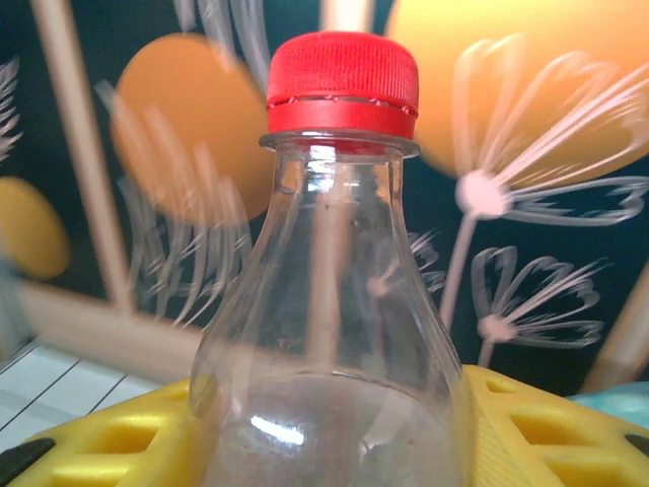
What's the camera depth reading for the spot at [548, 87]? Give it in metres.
0.350 meters
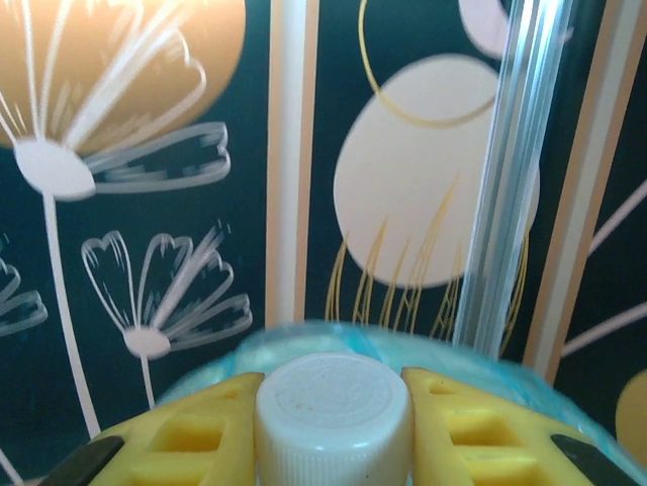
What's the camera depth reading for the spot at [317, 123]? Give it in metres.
0.374 meters
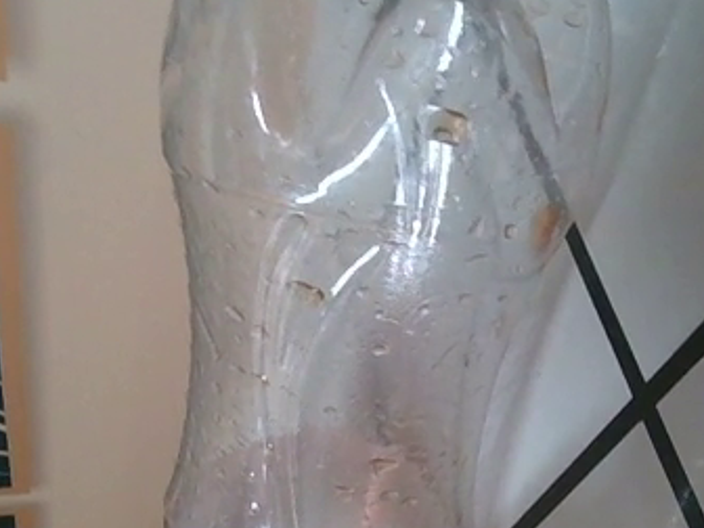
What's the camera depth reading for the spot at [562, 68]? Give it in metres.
0.117 meters
